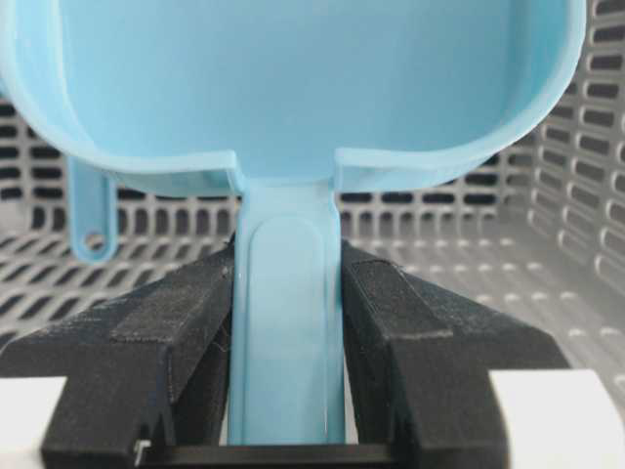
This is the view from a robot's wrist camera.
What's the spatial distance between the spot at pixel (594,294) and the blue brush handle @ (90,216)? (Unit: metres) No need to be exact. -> roughly 0.29 m
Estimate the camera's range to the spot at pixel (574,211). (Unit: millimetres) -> Roughly 350 mm.
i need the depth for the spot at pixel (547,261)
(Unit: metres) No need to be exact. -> The depth is 0.36 m.
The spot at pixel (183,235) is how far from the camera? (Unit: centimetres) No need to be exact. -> Depth: 39 cm.
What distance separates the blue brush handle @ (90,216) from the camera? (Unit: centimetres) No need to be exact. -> Estimated at 37 cm.
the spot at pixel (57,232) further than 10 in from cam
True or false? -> True
